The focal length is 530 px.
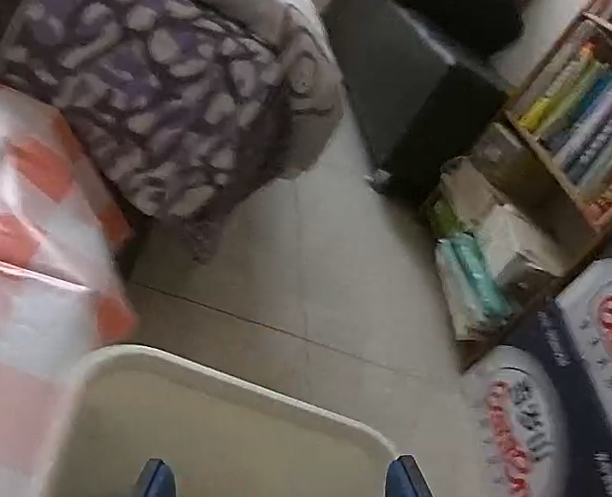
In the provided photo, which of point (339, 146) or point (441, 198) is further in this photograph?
point (339, 146)

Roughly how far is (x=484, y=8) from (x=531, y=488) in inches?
57.27

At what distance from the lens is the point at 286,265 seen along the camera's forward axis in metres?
0.884

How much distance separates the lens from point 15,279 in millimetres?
272

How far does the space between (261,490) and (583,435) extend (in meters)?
0.507

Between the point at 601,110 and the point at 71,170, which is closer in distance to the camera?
the point at 71,170

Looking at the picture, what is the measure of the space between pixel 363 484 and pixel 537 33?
5.392 ft

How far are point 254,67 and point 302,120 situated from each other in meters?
0.110

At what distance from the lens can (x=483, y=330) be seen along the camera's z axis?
88.4 cm

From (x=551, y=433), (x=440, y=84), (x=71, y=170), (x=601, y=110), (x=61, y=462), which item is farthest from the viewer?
(x=440, y=84)

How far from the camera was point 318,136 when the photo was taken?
660 mm

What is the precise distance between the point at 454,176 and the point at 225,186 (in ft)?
2.508

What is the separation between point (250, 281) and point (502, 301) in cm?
43.4

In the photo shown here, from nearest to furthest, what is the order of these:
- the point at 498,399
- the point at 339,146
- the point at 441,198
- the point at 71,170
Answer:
1. the point at 71,170
2. the point at 498,399
3. the point at 441,198
4. the point at 339,146

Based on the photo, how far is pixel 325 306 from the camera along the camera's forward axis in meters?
0.857

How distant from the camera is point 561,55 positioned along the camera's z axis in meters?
0.996

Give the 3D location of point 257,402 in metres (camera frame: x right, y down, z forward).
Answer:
(-0.029, 0.091, 0.304)

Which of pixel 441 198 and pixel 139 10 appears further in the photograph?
pixel 441 198

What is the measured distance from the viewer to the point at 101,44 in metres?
0.453

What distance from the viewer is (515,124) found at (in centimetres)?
105.2

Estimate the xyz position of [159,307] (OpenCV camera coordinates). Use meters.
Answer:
(-0.191, 0.074, 0.673)

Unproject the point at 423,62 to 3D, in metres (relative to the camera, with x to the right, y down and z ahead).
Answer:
(0.279, -0.451, 1.193)

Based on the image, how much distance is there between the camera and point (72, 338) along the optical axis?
267 mm
